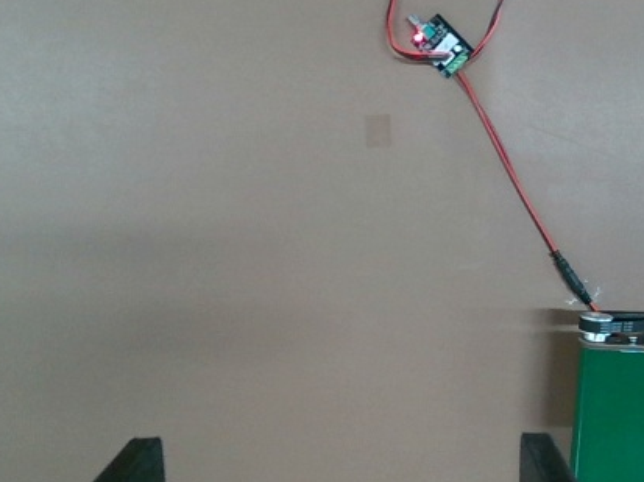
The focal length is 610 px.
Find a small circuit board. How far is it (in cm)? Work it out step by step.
Location: (435, 35)
Opposite edges: (415, 16), (462, 66)
Apparent size = sqrt((462 - 415)**2 + (66 - 16)**2) = 69 px
Actual size ~ 6.3 cm
Distance = focal length * actual size / apparent size = 610 * 6.3 / 69 = 55.7 cm
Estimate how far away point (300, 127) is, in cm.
55.8
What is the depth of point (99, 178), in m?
0.559
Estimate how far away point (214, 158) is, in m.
0.559
